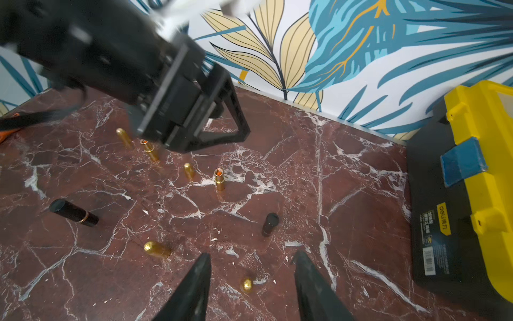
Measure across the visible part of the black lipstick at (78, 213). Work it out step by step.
Real size ~ 8.0 cm
Edge pixels: (51, 202), (97, 222)
Size in the image = sqrt((97 - 51)**2 + (222 - 202)**2) = 50 px
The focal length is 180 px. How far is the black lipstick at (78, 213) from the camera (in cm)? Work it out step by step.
Distance from the camera = focal length * real size / size in the image = 180 * 8.0 / 50 = 28.8 cm
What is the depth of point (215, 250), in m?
0.323
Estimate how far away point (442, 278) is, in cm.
26.9
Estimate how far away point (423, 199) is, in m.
0.354
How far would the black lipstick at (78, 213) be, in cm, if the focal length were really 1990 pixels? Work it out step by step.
Distance from the camera = focal length * real size / size in the image = 1990 * 8.0 / 50 = 318.4 cm
